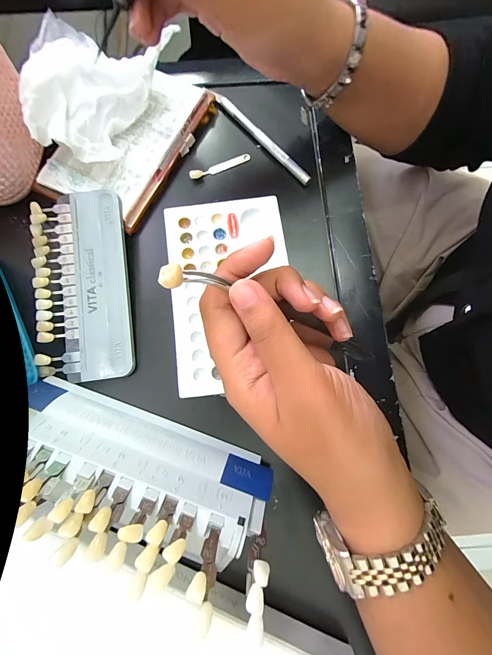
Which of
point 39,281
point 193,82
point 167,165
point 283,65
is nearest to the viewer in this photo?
point 283,65

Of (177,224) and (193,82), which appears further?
(193,82)

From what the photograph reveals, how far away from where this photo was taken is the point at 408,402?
332 millimetres

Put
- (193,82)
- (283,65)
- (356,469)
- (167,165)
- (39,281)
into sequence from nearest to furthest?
(356,469) < (283,65) < (39,281) < (167,165) < (193,82)

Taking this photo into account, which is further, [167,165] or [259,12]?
[167,165]

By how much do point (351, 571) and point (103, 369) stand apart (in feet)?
0.613

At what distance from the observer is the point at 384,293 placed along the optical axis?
0.382 m

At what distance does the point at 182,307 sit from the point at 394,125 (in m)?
0.233

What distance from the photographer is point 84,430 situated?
0.593 feet

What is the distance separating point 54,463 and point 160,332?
0.378 feet

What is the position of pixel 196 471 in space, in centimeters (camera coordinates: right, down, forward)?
(-3.0, 8.9, 17.7)

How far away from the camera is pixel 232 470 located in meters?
0.184

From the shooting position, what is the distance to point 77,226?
0.224 meters

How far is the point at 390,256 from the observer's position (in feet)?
1.149

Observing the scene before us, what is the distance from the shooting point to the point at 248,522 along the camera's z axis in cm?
16.0

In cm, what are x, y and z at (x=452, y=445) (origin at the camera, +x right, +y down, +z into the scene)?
(21.6, 12.4, 30.3)

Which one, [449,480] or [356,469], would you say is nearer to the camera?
[356,469]

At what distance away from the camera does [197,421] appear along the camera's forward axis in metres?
0.213

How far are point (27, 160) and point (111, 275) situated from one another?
12.2cm

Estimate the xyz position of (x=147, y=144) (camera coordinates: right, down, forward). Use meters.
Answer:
(-0.084, -0.156, 0.247)

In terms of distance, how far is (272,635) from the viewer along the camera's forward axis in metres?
0.161

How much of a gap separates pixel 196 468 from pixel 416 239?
13.29 inches

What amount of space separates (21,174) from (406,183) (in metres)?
0.381
